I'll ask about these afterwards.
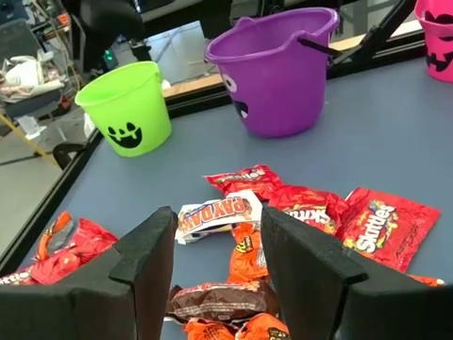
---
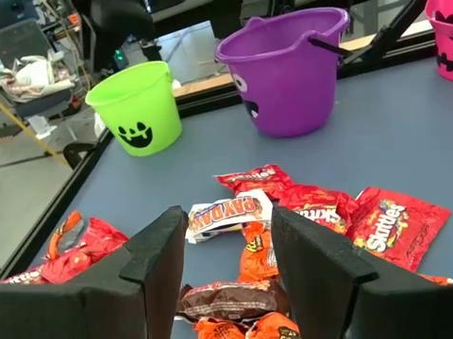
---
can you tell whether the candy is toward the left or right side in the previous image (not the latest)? right
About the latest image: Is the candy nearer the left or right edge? right
